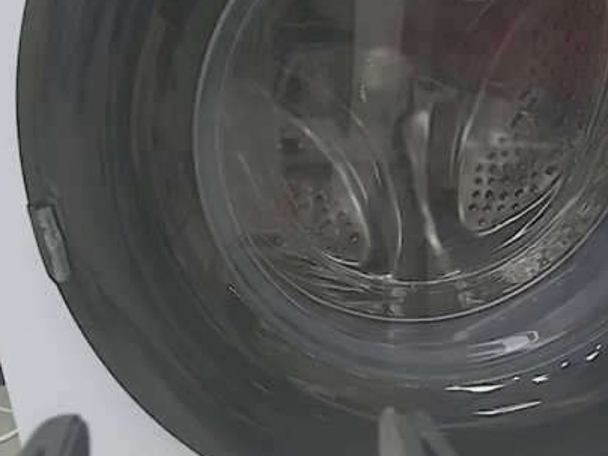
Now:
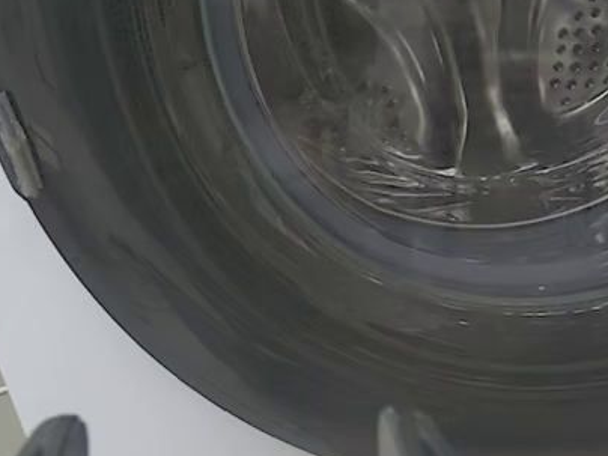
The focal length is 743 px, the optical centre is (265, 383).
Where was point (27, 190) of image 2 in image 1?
[59, 277]
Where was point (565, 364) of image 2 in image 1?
[453, 425]
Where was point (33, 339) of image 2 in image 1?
[44, 391]
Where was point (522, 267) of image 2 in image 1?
[426, 352]
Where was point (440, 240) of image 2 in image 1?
[365, 328]
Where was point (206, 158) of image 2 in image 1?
[192, 261]
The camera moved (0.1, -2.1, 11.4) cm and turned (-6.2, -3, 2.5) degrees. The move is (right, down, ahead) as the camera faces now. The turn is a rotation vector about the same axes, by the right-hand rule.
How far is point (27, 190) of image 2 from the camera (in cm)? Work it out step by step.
Match in image 1: (59, 277)
Lens distortion: small
With the camera's turn undone = (59, 277) rotated by (6.2, 3, -2.5) degrees = (90, 204)
Shift in x = 90 - 27 = 63 px
Pixels from centre = 90 - 265 = -175 px
Depth = (focal length * move right - pixels from centre * move ahead) / shift = (743 * 0.1 - (-175) * 11.4) / 63 = (74.3 - (-1995)) / 63 = 2069.3 / 63 = 32.8 cm
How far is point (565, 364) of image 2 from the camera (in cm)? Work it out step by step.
Match in image 1: (453, 425)
Lens distortion: small
With the camera's turn undone = (453, 425) rotated by (6.2, 3, -2.5) degrees = (495, 335)
Shift in x = 495 - 565 = -70 px
Pixels from centre = 495 - 265 = 230 px
Depth = (focal length * move right - pixels from centre * move ahead) / shift = (743 * 0.1 - 230 * 11.4) / (-70) = (74.3 - 2622) / (-70) = -2547.7 / (-70) = 36.4 cm
